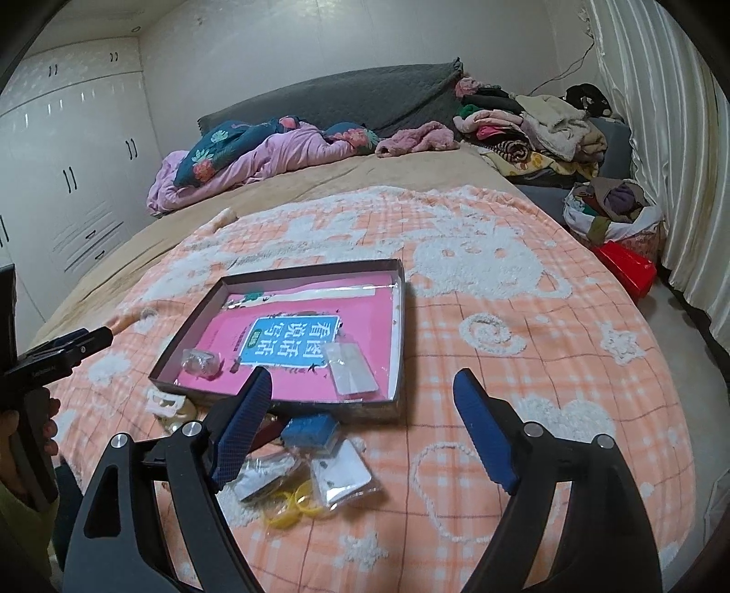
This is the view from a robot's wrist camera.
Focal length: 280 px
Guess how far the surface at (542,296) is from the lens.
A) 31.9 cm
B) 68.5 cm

A)

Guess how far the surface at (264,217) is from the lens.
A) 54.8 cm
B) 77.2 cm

B)

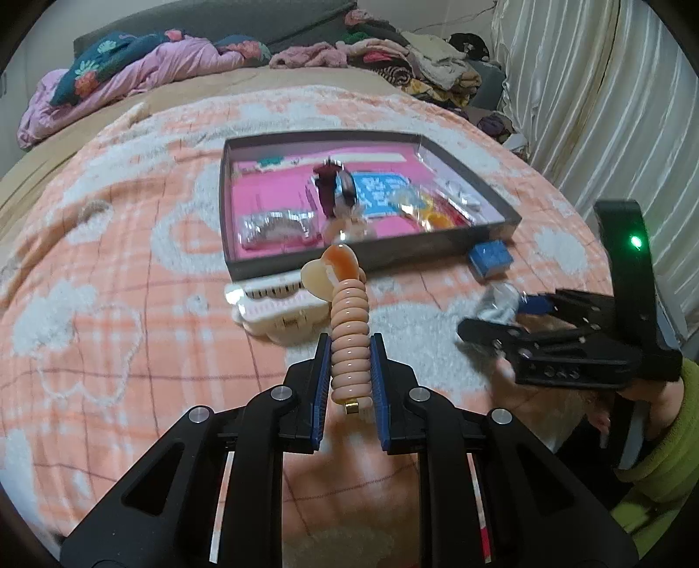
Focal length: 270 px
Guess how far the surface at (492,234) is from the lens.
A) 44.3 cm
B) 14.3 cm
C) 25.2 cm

C)

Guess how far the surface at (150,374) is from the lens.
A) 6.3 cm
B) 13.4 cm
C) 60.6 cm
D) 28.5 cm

B)

